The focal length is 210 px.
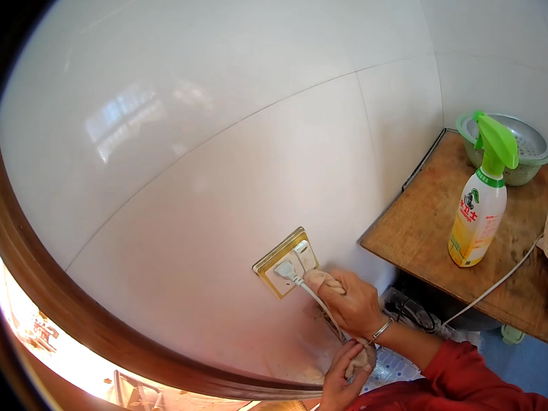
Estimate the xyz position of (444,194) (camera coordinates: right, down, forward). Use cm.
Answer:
(37.9, -2.5, 35.6)

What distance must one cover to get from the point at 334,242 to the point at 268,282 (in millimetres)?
144

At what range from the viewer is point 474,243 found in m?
0.187

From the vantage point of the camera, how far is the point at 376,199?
375 millimetres

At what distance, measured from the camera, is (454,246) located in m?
0.236

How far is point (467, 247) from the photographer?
20.2 centimetres

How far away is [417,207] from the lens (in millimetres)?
365

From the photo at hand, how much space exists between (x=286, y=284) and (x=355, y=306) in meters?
0.108

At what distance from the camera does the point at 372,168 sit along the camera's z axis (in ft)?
1.113

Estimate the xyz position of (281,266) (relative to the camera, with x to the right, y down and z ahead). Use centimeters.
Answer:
(0.8, 7.7, 25.8)

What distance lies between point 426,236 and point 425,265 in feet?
0.219

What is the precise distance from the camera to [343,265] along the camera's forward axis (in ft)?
1.206

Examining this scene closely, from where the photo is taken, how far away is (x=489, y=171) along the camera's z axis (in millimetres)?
144

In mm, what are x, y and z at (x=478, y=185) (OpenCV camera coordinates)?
(246, -25, 164)

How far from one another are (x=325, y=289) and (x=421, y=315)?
1.553 ft

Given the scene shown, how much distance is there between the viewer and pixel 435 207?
0.344 m
